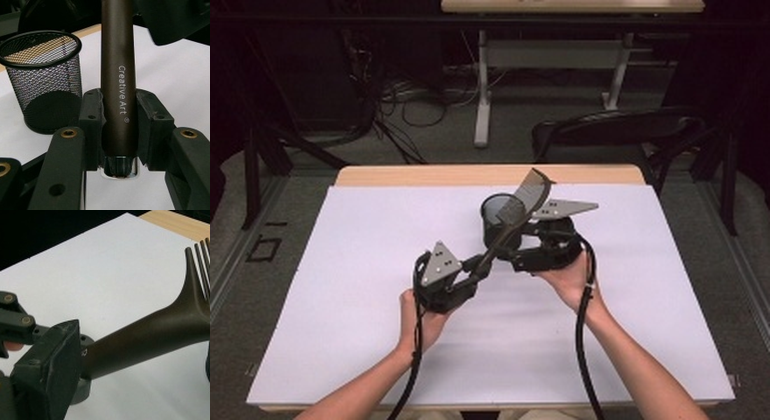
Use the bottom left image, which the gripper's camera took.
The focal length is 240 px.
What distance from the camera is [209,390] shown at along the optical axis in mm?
227

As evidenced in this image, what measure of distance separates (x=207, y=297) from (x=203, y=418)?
0.572ft

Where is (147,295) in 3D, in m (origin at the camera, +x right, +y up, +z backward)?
(0.063, 0.028, -0.349)

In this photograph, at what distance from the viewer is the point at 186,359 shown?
0.259 metres

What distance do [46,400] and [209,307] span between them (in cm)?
5.8

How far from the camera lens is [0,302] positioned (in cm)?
16.4

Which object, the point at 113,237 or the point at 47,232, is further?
the point at 47,232

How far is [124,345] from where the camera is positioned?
0.112 m

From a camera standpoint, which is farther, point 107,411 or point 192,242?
point 192,242

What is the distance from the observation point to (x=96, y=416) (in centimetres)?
24.1

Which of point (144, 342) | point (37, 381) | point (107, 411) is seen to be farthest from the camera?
point (107, 411)

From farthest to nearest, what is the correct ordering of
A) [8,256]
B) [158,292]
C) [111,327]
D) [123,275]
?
[8,256] > [123,275] > [158,292] > [111,327]

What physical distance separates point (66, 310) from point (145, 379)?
16.9 centimetres

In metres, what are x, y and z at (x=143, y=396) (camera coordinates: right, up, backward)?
(0.039, -0.082, -0.242)

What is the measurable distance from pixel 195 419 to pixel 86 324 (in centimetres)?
18.5

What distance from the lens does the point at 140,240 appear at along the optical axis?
18.22 inches

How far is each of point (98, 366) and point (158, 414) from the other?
0.432ft

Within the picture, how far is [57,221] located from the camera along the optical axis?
1087mm

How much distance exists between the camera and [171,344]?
99mm

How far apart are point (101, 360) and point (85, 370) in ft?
0.047

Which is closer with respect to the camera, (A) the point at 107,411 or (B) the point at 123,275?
(A) the point at 107,411

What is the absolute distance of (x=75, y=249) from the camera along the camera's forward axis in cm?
49.0

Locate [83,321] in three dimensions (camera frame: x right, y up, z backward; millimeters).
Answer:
(-29, -9, -343)
